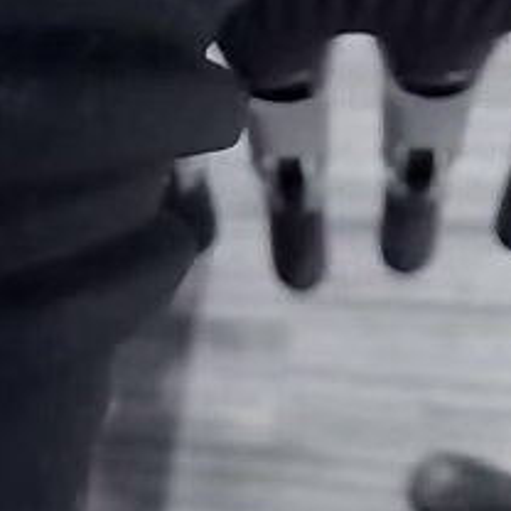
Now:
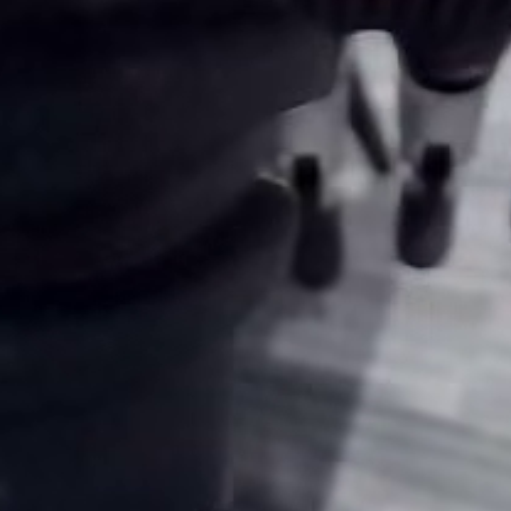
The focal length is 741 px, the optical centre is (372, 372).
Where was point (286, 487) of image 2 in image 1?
out of view
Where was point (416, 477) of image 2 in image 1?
[241, 508]
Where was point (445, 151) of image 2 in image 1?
on the gripper
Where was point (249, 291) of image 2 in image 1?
on the gripper
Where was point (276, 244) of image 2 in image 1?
on the gripper
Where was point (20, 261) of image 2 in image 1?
on the gripper
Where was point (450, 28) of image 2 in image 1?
on the gripper
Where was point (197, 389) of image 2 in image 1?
on the gripper
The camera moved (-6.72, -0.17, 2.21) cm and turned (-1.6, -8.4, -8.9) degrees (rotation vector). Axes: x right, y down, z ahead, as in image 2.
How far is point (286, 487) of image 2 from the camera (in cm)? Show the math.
Same point in image 1: out of view, so can't triangulate
Estimated depth ≈ 63.2 cm
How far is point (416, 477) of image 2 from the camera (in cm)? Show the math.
Same point in image 1: (241, 508)
Lens distortion: small
Without the rotation = (241, 508) rotated by (1.6, 8.4, 8.9) degrees = (334, 472)
Parallax in x = 334 - 416 = -82 px
Pixels from centre = 334 - 372 = -38 px
Depth = (focal length × move right - pixels from centre × move ahead) / parallax = (741 × (-6.72) - (-38) × 2.21) / (-82) = (-4979.52 - (-83.98)) / (-82) = -4895.54 / (-82) = 59.7 cm
